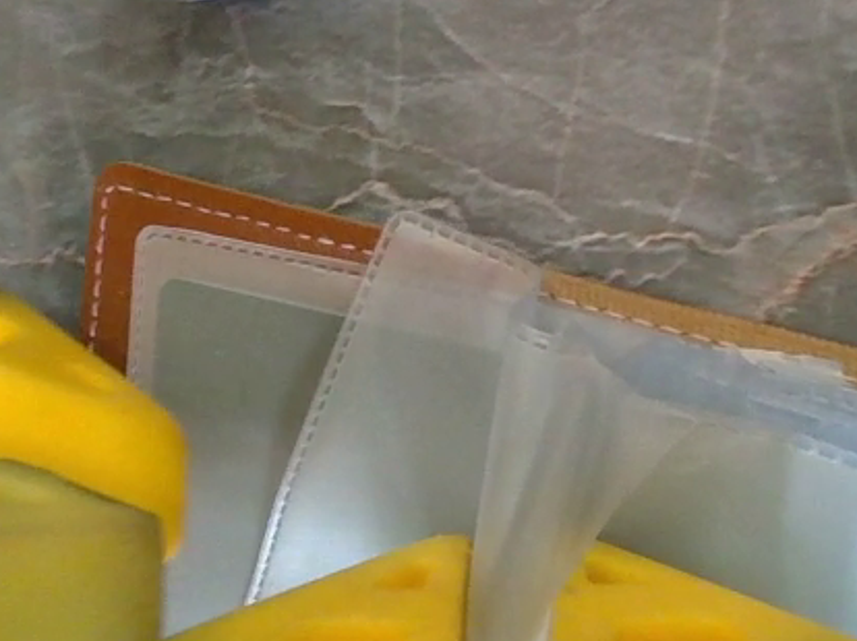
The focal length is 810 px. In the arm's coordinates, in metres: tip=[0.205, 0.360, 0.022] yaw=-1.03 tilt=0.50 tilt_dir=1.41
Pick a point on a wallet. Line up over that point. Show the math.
Wallet: pixel (381, 389)
Where the gripper would land: (510, 572)
Gap right in the picture ≈ -0.015 m
Gap up in the picture ≈ 0.021 m
Picture right, in the arm's axes = (cos(yaw), sin(yaw)) = (cos(-1.03), sin(-1.03)) = (0.515, -0.857)
Picture up, in the arm's axes = (-sin(yaw), cos(yaw)) = (0.857, 0.515)
Move = gap right · picture right + gap up · picture up = -0.015 · (0.515, -0.857) + 0.021 · (0.857, 0.515) = (0.010, 0.024) m
Goal = tip + move = (0.205, 0.360) + (0.010, 0.024) = (0.215, 0.384) m
Length of the move = √(0.010² + 0.024²) = 0.026 m
Already lined up (within 0.02 m)? 0.026 ≥ 0.02, so no
